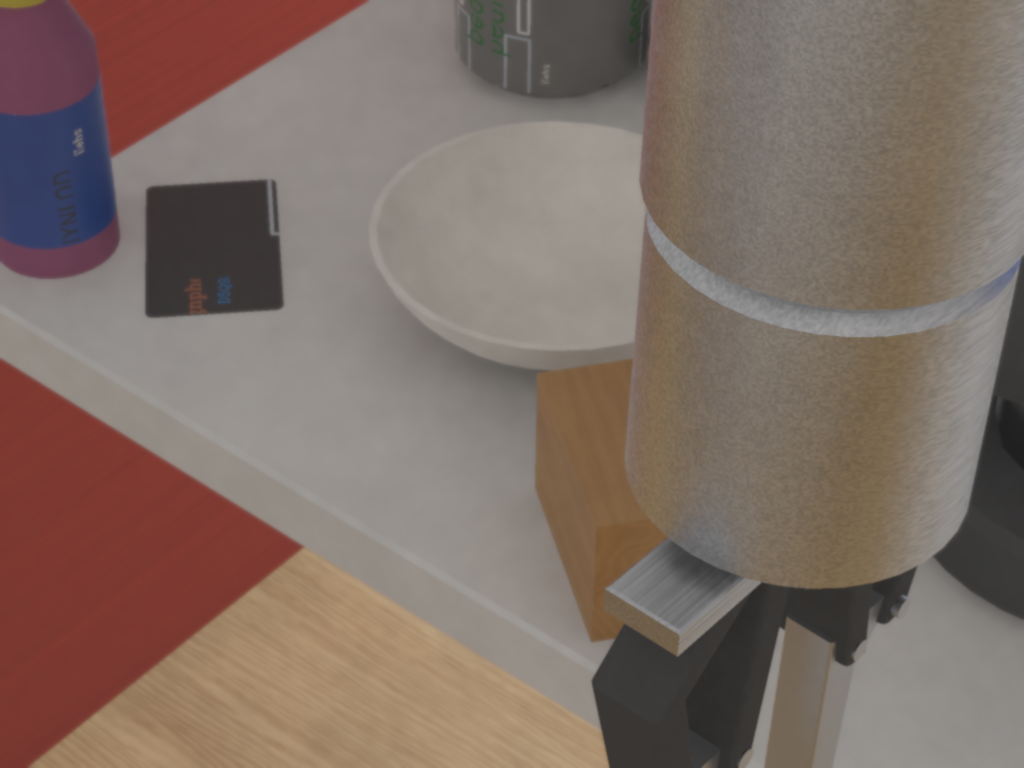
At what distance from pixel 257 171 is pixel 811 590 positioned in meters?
0.580

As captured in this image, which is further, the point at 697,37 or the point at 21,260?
the point at 21,260

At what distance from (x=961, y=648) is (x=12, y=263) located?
1.315 ft

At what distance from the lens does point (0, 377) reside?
151.8 cm

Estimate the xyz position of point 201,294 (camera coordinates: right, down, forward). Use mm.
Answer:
(-122, -35, 913)

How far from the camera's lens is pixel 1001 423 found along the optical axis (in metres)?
0.803

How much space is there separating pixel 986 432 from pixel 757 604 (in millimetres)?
427

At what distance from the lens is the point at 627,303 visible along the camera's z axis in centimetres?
90.6

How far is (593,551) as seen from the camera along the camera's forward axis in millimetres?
751

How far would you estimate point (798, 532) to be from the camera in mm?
370

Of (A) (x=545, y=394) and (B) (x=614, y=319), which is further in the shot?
(B) (x=614, y=319)

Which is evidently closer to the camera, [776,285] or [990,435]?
[776,285]

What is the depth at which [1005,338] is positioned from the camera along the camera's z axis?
0.737 meters

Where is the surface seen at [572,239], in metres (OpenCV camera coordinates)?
(0.024, -0.058, 0.936)

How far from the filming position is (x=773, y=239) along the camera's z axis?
335 mm

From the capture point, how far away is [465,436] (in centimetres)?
85.3

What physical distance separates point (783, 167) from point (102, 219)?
2.047 feet
